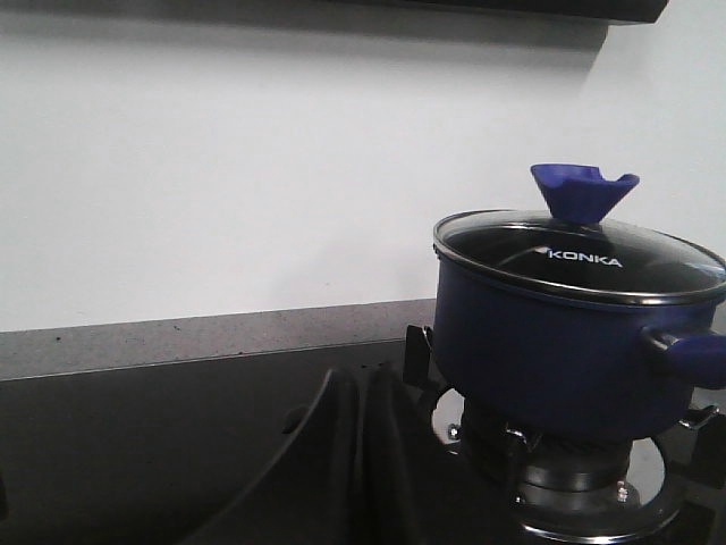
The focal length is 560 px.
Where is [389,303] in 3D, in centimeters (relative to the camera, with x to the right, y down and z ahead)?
(2.9, 5.9, 61.3)

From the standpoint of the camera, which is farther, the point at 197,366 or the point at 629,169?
the point at 629,169

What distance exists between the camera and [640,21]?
0.537 m

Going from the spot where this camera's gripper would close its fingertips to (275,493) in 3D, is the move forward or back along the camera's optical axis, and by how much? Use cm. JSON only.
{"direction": "back", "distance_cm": 4.7}

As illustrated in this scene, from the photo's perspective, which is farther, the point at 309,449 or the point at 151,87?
the point at 151,87

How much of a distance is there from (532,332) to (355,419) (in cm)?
21.4

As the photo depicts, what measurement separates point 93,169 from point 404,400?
1.546 ft

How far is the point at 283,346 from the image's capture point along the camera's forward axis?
20.18 inches

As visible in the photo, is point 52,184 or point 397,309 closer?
point 52,184

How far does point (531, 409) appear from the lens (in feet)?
0.981

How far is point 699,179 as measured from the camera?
2.265 feet

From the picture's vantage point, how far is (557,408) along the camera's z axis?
292mm

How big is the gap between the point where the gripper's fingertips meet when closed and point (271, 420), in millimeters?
313

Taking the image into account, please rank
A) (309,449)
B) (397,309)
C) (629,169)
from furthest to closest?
(629,169)
(397,309)
(309,449)

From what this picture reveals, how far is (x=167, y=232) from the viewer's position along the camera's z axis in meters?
0.527

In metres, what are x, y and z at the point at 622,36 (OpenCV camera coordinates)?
(0.274, -0.226, 0.599)

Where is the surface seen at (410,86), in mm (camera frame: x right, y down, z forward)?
(46, -160, 550)

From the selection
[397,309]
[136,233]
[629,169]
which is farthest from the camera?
[629,169]

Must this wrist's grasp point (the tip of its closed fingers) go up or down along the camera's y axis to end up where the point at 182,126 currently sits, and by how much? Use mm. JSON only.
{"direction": "up", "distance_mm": 143}

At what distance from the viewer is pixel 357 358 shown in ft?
1.620

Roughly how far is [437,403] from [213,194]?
0.281 meters

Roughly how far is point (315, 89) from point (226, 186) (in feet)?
0.409

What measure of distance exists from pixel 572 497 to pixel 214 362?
0.293m

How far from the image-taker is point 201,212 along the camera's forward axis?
1.741 ft

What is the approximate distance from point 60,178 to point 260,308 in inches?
8.58

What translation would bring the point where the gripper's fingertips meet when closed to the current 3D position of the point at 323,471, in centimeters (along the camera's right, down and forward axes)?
(-0.5, -0.3, -4.1)

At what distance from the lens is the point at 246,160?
527mm
